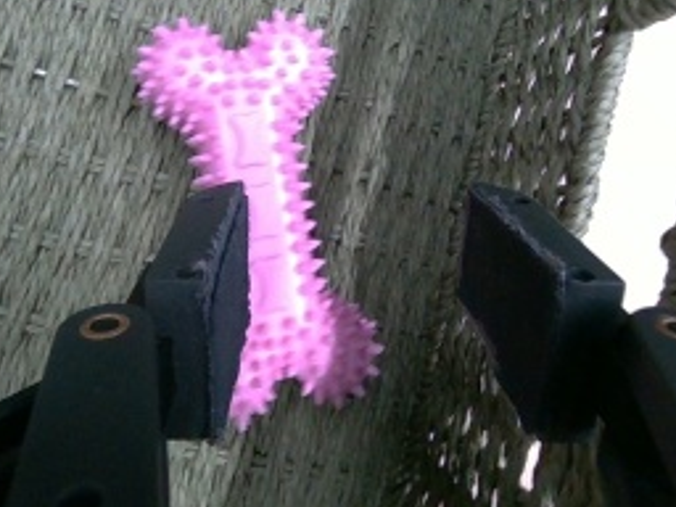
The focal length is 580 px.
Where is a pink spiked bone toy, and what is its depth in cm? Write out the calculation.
Position in the image: (233, 96)
Edge pixels: (231, 51), (309, 394)
Span in the image = sqrt((309 - 231)**2 + (394 - 51)**2) = 352 px
Real span ~ 10.0 cm
Depth = focal length * real span / span in the image = 580 * 10.0 / 352 = 16.5 cm
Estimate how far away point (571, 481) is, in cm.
9.2
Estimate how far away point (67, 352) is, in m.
0.063
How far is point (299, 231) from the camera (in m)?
0.165
